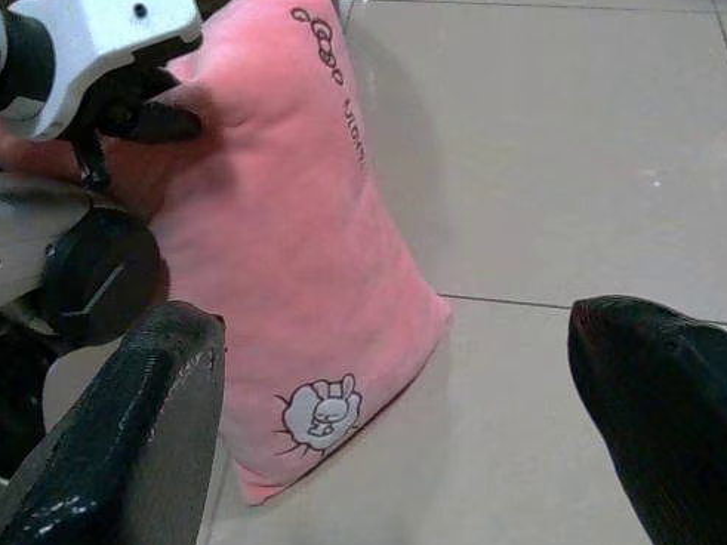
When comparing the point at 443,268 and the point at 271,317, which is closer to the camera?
the point at 271,317

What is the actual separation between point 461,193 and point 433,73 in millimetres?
215

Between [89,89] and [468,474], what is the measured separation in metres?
0.43

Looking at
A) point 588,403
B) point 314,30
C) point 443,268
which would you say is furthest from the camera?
point 443,268

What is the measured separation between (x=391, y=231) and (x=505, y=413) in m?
0.20

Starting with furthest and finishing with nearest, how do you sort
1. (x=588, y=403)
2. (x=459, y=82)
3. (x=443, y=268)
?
(x=459, y=82), (x=443, y=268), (x=588, y=403)

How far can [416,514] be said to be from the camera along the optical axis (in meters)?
0.53

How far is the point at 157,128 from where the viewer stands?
33.7cm

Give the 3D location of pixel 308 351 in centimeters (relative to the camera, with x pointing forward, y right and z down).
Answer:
(47.5, -4.4, 6.3)

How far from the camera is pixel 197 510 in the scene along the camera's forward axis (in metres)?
0.09

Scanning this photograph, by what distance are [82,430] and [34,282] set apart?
0.30 metres

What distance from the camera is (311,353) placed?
47.8 centimetres

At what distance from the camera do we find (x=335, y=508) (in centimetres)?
53.1

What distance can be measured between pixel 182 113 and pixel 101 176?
0.07m

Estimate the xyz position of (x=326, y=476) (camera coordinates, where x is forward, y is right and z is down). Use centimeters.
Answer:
(54.7, -3.4, 18.7)

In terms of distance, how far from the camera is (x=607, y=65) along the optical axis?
2.735 ft

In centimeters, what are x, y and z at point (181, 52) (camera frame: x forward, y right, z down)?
(28.1, -8.6, -10.3)

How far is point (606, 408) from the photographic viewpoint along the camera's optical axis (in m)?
0.09

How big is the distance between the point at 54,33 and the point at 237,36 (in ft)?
0.47

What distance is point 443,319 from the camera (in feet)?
2.04

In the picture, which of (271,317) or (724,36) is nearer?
(271,317)

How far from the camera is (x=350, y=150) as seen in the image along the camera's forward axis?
0.46 m

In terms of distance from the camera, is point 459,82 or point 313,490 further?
point 459,82
